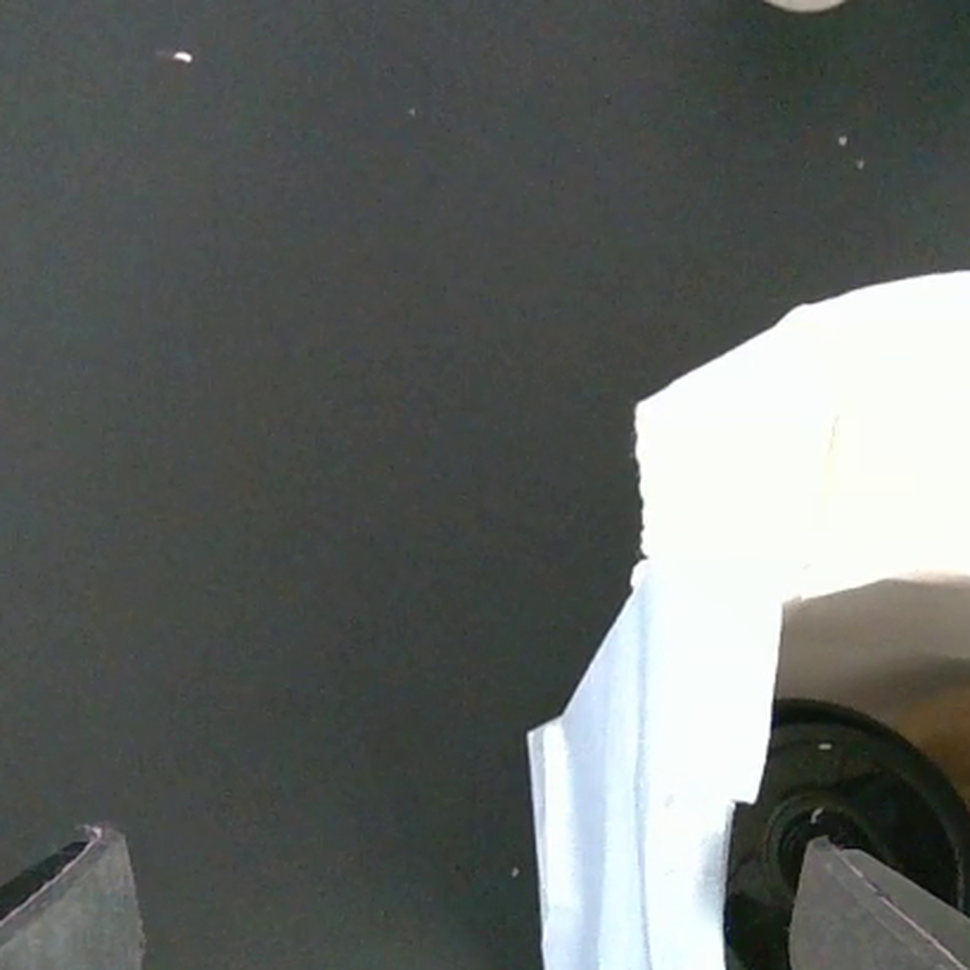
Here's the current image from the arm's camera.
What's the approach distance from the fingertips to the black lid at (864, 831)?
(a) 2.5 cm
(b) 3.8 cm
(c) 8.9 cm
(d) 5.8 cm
(c)
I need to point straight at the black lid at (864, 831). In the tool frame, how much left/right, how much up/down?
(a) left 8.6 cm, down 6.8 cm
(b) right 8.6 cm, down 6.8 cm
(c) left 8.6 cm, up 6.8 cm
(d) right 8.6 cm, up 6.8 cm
(b)
